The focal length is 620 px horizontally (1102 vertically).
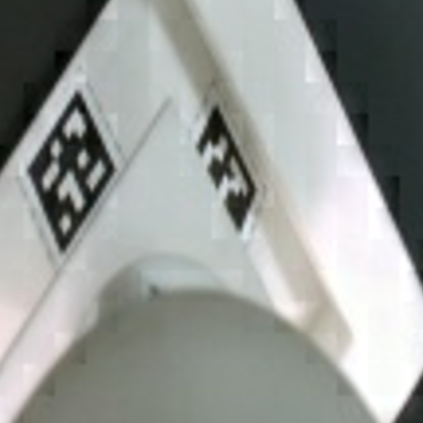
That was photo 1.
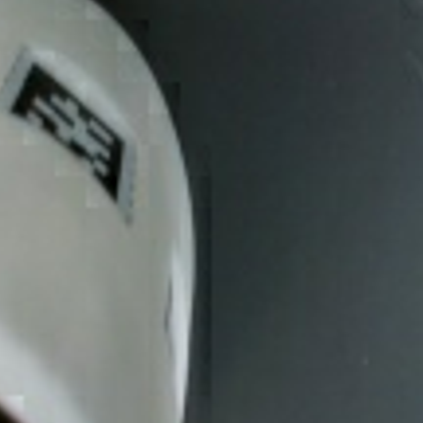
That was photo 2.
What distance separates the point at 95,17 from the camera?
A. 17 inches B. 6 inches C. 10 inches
B
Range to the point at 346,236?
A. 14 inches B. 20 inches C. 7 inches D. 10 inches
C
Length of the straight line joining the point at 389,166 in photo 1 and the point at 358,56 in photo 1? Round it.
1 inch
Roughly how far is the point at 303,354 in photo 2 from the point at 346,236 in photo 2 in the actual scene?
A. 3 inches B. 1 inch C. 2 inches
B
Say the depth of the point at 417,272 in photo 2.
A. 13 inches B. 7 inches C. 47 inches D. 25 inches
B
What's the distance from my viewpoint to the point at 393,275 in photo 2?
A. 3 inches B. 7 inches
B
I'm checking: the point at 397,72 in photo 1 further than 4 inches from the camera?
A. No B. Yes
B
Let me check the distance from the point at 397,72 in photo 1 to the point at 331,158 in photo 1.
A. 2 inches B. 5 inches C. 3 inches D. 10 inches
A
